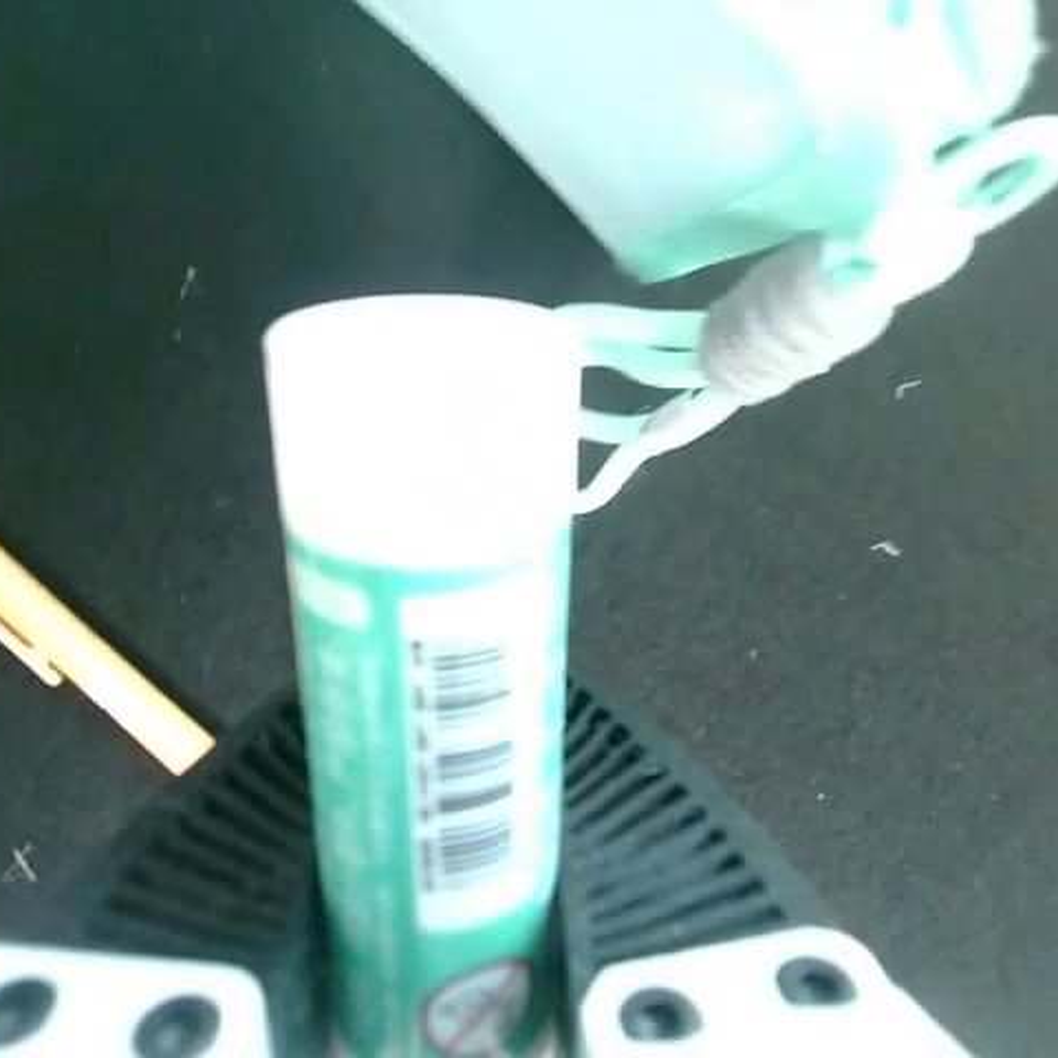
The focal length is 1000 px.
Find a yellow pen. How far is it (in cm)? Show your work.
Position in the image: (38, 629)
Endpoints: (9, 649), (57, 596)
Size in the image = sqrt((57 - 9)**2 + (649 - 596)**2) = 72 px
Physical size ~ 1.7 cm
Depth = focal length * physical size / size in the image = 1000 * 1.7 / 72 = 23.6 cm
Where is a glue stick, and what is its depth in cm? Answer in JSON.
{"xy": [422, 532], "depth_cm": 7.4}
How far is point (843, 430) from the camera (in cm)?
32.3
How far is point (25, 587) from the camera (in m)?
0.240
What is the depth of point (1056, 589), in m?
0.337
